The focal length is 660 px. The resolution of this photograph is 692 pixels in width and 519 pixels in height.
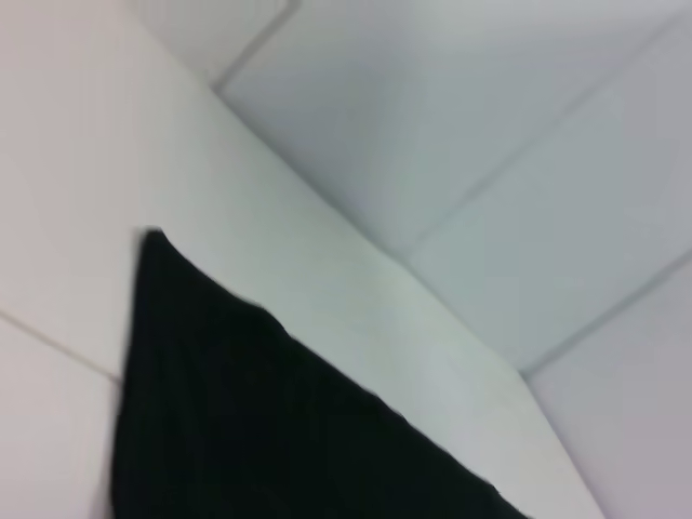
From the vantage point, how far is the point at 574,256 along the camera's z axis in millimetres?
1086

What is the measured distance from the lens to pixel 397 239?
0.99 m

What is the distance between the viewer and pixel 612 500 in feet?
3.30

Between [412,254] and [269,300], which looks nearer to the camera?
[269,300]

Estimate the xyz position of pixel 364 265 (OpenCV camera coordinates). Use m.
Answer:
(0.035, 0.002, 0.858)

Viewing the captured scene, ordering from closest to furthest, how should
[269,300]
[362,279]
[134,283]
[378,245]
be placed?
[134,283] < [269,300] < [362,279] < [378,245]

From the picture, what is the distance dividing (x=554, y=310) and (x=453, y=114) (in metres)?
0.43

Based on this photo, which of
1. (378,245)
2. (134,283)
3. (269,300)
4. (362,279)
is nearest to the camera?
(134,283)

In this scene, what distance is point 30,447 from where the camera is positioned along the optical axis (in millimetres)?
262

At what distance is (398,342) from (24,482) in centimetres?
53.2

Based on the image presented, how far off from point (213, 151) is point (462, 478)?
401 mm

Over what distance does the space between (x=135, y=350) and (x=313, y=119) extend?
1.853 ft

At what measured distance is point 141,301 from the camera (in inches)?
15.29

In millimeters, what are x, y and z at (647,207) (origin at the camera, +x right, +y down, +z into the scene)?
(491, -91, 1059)

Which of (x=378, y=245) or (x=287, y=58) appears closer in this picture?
(x=287, y=58)

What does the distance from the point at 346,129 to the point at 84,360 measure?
24.34 inches

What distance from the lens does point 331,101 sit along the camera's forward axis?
0.85m

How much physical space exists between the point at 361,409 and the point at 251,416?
6.25 inches

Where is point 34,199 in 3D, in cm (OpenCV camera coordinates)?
(-17.1, -3.6, 37.4)

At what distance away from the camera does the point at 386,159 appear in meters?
0.92

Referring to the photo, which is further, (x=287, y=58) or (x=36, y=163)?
(x=287, y=58)

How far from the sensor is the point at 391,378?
0.65 m

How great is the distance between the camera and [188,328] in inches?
16.04
